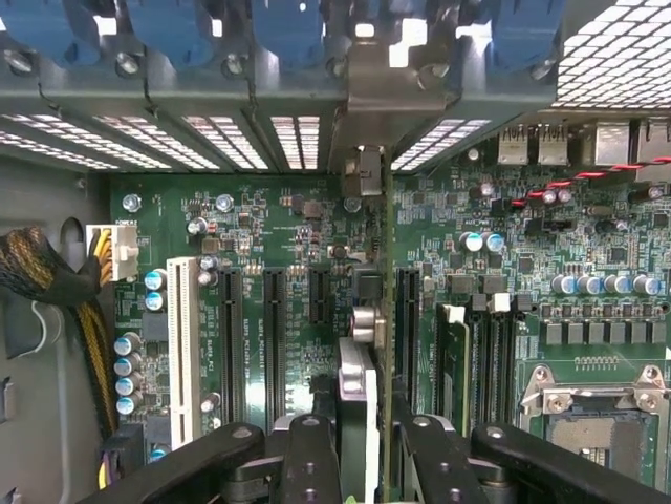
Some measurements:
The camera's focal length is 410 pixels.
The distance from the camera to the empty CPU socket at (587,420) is 20.0 centimetres.
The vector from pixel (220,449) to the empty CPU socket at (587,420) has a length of 18.9 centimetres.
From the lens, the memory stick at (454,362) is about 18.0 centimetres away.
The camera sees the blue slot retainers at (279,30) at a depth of 7.1 centimetres.
